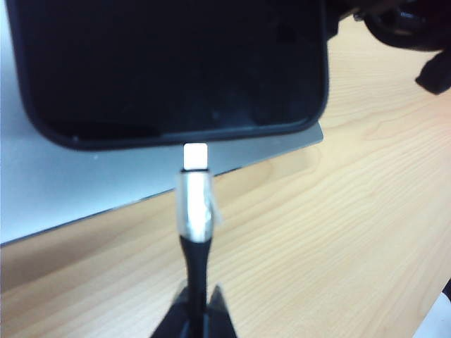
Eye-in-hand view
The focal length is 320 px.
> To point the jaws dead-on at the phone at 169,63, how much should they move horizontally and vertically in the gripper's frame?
5 mm to the left; 64 mm up.
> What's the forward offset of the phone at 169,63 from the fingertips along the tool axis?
13 mm.
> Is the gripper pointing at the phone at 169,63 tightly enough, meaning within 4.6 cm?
No.
